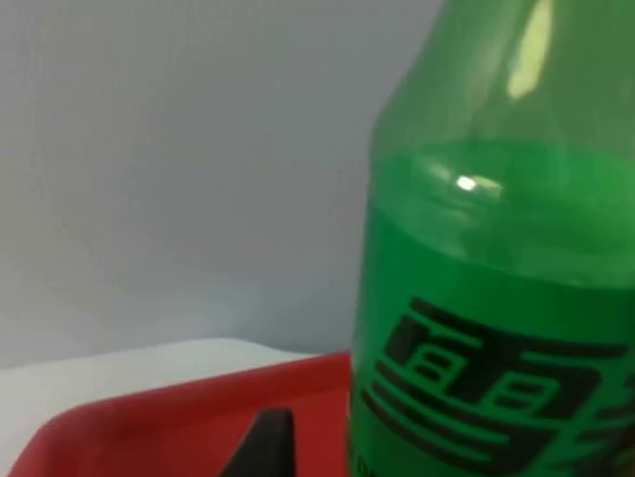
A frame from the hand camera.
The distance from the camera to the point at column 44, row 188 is 285 mm.
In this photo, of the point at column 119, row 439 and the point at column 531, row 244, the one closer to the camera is the point at column 531, row 244.
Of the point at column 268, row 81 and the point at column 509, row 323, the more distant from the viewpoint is the point at column 268, row 81.
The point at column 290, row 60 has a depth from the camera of 294 mm.
